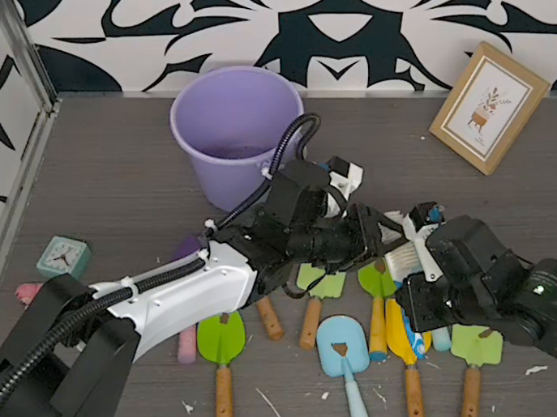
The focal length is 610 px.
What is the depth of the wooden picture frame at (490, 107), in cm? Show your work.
Physical size ≈ 18.8 cm
Endpoints: (460, 152), (520, 62)
Size in the image = √((520 - 460)² + (152 - 62)²) = 108 px
Distance = focal length × physical size / size in the image = 610 × 18.8 / 108 = 106.2 cm
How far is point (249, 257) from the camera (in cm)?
64.2
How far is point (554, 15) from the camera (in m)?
1.138
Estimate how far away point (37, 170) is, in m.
1.180
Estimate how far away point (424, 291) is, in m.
0.721
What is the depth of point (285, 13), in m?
1.124
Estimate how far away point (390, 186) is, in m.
1.095
